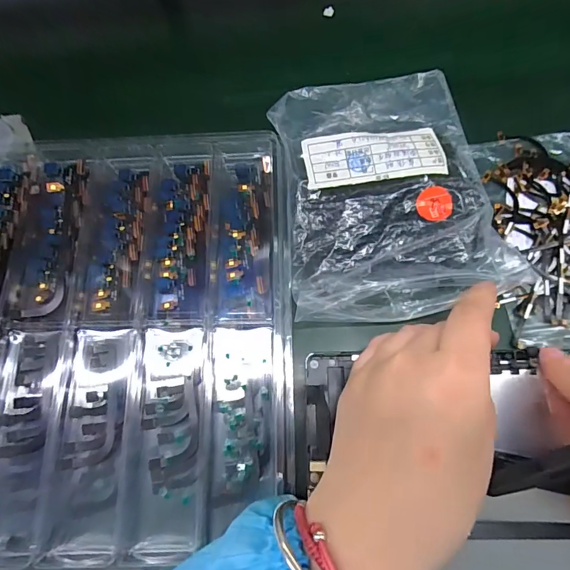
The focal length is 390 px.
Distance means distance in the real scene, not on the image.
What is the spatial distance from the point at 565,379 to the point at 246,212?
0.206 meters

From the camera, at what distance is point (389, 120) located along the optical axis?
27.7cm

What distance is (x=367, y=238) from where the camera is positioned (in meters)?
0.258

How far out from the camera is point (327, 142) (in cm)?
26.3

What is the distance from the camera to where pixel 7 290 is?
9.57 inches

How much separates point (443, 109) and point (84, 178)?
265 mm

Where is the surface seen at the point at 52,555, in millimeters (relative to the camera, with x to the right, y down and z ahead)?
(-121, 141, 201)

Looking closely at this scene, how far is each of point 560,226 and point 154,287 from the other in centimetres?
27.2

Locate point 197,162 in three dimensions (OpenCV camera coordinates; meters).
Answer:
(-0.063, -0.089, 0.280)

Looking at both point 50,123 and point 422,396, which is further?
point 50,123

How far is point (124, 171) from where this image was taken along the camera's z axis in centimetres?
27.9

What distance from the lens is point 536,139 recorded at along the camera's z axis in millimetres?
285

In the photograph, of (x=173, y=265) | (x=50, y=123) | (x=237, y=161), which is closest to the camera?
(x=173, y=265)

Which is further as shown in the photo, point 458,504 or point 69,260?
point 69,260

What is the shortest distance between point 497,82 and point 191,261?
301 mm

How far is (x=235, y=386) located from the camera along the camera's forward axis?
241 millimetres

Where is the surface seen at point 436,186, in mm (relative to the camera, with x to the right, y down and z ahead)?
(102, -67, 262)

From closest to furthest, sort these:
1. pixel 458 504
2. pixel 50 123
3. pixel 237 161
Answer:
pixel 458 504 < pixel 237 161 < pixel 50 123

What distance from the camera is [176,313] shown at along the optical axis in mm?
243

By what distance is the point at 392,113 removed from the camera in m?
0.280

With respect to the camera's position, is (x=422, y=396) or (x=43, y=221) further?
(x=43, y=221)

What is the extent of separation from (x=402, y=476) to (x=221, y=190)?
0.688 ft

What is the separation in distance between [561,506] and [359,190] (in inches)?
8.23
